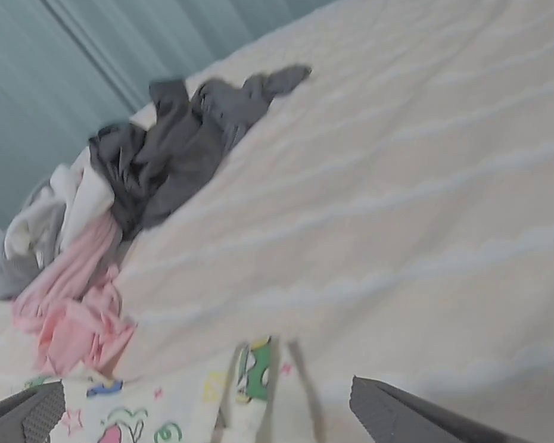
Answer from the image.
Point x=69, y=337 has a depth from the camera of 0.280 m.
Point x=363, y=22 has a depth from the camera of 0.620 m.
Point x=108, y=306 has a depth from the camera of 0.319 m.
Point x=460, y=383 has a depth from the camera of 0.155 m.
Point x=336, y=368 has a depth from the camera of 0.191 m.
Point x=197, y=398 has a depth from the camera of 0.166 m.
